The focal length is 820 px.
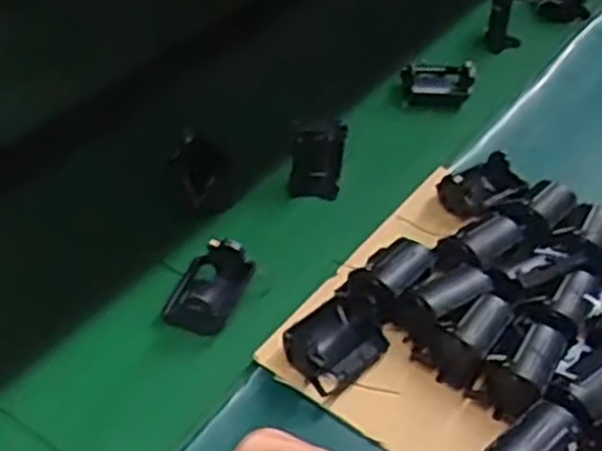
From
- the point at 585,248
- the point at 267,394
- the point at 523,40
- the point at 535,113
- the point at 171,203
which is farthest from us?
the point at 523,40

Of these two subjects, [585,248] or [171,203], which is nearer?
[585,248]

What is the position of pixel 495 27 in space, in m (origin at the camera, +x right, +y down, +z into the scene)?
(0.215, -0.219, 0.930)

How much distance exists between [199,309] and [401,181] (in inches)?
10.57

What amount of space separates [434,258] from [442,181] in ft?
0.307

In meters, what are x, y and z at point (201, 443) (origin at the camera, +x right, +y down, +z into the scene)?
(-0.065, 0.143, 0.533)

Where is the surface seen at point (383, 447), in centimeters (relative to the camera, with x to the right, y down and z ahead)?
(5.6, 15.0, 55.6)

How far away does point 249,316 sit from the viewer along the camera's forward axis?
2.118 ft

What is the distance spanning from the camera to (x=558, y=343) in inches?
23.14

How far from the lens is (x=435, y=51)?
35.30 inches

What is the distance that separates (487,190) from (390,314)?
0.643 feet

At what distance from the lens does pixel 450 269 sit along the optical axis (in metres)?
0.640

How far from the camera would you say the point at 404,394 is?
584 mm

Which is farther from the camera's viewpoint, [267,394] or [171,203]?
[171,203]

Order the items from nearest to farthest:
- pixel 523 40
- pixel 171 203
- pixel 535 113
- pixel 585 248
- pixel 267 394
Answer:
pixel 267 394, pixel 585 248, pixel 171 203, pixel 535 113, pixel 523 40

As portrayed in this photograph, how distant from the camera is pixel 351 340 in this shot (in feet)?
2.007

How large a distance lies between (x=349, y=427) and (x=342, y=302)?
0.325ft

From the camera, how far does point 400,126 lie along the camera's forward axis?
83.1cm

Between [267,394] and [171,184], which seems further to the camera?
[171,184]

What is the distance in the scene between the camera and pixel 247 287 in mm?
647

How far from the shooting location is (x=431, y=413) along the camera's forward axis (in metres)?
0.577

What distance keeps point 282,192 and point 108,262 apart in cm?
17.2

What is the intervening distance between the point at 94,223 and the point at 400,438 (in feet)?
1.054
